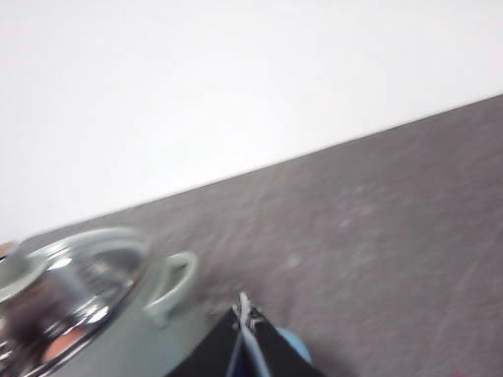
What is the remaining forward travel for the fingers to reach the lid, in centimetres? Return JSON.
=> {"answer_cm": 27.9}
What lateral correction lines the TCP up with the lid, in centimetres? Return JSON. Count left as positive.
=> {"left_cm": 21.2}
